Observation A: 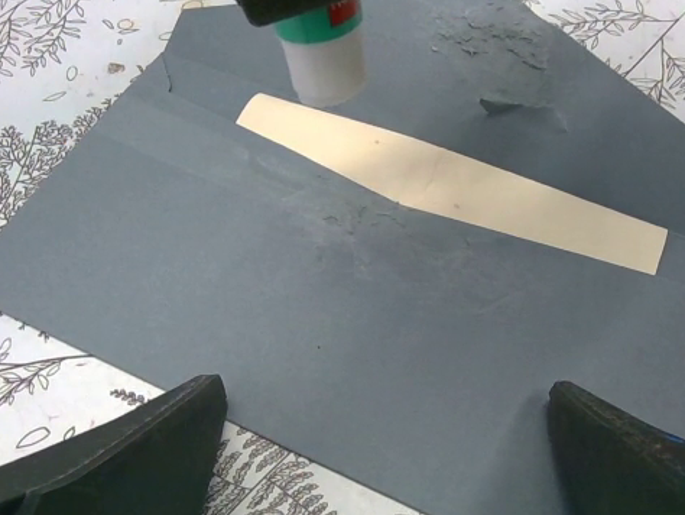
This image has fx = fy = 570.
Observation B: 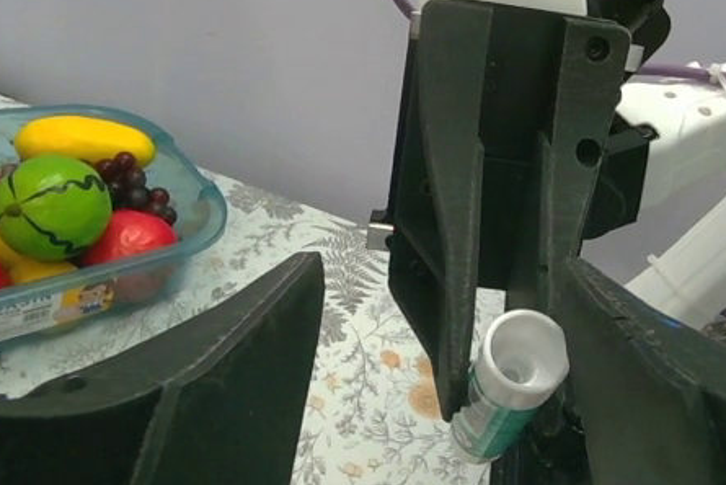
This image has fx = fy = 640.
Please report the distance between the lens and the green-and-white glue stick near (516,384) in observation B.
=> The green-and-white glue stick near (516,384) in observation B appears at a camera distance of 14.6 centimeters.
